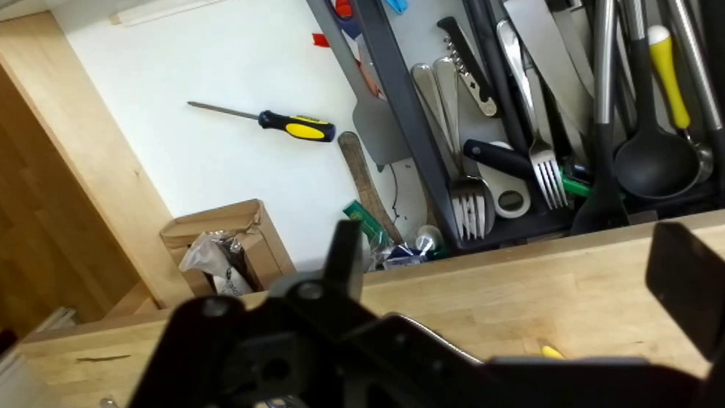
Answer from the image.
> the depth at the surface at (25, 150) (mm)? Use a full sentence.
The surface at (25, 150) sits 1748 mm from the camera.
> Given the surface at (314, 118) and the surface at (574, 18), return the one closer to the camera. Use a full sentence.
Of the surface at (574, 18) and the surface at (314, 118), the one nearer the lens is the surface at (574, 18).
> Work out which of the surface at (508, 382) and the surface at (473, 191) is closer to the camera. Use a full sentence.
Of the surface at (473, 191) and the surface at (508, 382), the one nearer the lens is the surface at (508, 382).
